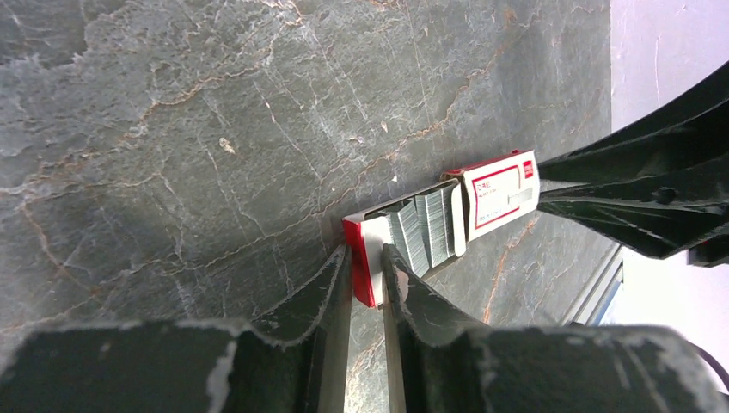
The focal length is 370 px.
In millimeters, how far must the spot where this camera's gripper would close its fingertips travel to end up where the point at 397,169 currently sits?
46

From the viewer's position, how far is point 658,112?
189 millimetres

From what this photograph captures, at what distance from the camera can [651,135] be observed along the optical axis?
7.47 inches

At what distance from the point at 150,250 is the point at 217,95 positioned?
0.163 ft

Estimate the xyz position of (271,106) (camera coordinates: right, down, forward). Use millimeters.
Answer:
(-34, -34, 126)

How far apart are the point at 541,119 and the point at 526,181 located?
0.328ft

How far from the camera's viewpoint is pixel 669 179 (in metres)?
0.171

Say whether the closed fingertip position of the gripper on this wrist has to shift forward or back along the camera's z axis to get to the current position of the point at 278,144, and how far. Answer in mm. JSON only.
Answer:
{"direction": "back", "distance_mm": 20}

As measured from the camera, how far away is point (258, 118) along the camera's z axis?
12.3 centimetres

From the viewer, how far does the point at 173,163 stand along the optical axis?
10.6cm

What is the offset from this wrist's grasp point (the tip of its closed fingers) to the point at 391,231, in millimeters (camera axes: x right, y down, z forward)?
(10, -9, 1)

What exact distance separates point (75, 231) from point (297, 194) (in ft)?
0.215

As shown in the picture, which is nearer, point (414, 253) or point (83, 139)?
point (83, 139)

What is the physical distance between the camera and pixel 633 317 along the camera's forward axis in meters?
0.543

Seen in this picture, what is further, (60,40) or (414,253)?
(414,253)

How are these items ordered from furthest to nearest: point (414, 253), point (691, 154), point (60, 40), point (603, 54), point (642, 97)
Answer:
1. point (642, 97)
2. point (603, 54)
3. point (691, 154)
4. point (414, 253)
5. point (60, 40)

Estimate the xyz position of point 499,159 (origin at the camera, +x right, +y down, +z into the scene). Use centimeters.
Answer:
(7.2, -2.7, 20.7)

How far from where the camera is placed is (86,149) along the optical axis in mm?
91

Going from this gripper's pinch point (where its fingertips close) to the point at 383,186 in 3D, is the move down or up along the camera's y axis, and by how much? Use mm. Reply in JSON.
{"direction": "up", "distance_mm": 28}

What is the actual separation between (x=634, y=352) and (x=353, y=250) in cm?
11.5

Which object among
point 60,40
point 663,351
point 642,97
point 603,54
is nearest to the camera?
point 663,351

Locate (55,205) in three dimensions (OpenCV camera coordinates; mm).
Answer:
(-75, -1, 88)

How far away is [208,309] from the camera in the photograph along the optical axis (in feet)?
0.378

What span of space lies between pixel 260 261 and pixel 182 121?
0.050 metres

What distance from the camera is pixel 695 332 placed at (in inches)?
19.44

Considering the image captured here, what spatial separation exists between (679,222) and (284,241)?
197 millimetres
